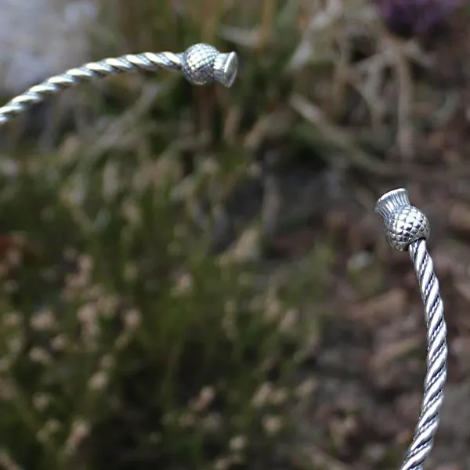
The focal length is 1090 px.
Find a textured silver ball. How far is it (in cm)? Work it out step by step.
Position in the image: (402, 220)
Edge pixels: (387, 193), (413, 241)
Apparent size = √((413 - 387)² + (241 - 193)²) = 55 px
Real size ≈ 1.1 cm
Depth = focal length × real size / apparent size = 1090 × 1.1 / 55 = 21.8 cm
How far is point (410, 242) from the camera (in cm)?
21.8
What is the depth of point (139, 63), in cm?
23.4
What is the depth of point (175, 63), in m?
0.23
